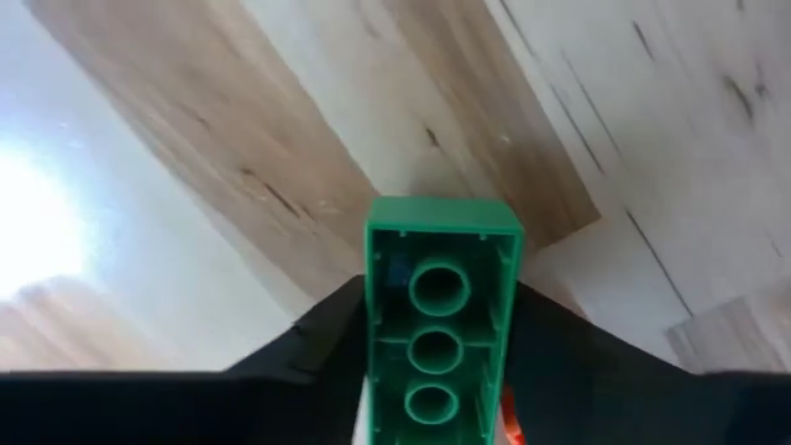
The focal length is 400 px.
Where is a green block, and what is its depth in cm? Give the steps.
Location: (443, 242)
Edges: (370, 320), (509, 320)
Apparent size = 509 - 370 = 139 px
True size ≈ 3.0 cm
Depth = focal length * true size / apparent size = 400 * 3.0 / 139 = 8.6 cm
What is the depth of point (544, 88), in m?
0.090
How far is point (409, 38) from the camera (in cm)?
8.9
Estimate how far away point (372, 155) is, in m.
0.099
